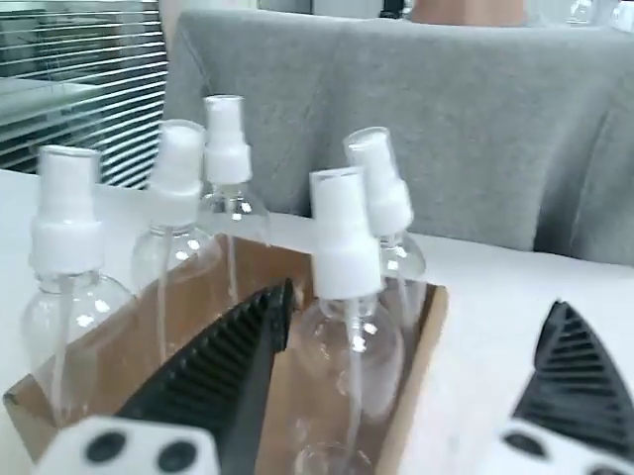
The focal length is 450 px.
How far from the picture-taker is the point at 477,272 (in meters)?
0.366

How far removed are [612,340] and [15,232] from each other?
1.653 feet

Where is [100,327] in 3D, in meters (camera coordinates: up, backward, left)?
(-0.034, -0.169, 0.085)

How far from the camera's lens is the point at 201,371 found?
0.095m

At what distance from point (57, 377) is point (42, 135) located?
0.840m

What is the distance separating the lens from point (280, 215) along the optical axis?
0.448 meters

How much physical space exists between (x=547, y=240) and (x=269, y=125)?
0.869ft

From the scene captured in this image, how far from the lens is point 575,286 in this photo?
34.7 centimetres

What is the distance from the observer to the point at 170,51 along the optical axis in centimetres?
42.1

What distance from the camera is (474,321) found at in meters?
0.313

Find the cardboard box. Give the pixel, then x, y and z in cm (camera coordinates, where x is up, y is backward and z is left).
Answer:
[411, 397], at (-6.7, -18.7, -3.5)

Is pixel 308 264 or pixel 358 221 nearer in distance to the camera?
pixel 358 221

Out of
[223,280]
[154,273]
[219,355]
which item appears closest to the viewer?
[219,355]

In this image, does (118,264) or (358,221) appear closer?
(358,221)

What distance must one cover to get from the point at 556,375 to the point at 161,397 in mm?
78

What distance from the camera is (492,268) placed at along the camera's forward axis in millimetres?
370

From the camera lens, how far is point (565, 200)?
364mm

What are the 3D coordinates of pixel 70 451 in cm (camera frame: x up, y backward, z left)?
(-3.3, -6.9, 4.0)
